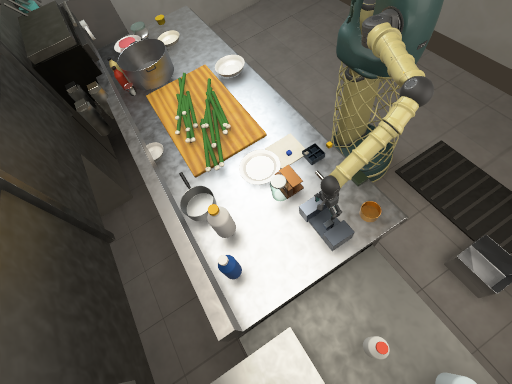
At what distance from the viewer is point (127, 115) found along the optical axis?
1.94 meters

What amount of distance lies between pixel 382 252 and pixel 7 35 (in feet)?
10.83

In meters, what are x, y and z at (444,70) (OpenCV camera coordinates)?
(2.062, -1.329, 3.009)

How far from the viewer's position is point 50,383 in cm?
78.0

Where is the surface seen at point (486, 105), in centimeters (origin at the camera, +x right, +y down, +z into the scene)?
(226.9, -85.2, 270.8)

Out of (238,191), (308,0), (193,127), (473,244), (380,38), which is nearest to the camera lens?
(380,38)

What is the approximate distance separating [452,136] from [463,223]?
907mm

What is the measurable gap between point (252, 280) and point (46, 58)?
2.08 meters

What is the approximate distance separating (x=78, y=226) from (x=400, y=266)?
2188 mm

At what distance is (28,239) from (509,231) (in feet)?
9.80

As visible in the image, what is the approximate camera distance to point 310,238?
1449 millimetres

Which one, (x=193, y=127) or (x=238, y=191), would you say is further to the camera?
(x=193, y=127)

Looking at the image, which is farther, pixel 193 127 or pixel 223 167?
pixel 193 127

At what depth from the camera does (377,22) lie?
1.30 m

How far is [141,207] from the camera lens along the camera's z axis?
2.78 meters

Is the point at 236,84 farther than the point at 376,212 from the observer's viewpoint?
Yes

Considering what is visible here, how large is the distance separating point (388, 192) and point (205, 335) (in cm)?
193.8

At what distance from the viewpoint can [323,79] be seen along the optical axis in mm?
3239

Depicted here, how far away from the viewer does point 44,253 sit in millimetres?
1064

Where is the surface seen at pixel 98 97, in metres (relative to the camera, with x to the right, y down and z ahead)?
(-1.128, -0.677, 1.970)

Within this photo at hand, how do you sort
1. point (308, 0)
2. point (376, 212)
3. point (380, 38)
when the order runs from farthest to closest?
point (308, 0) → point (376, 212) → point (380, 38)

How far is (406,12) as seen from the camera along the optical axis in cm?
129.0

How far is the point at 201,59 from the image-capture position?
234.5 centimetres
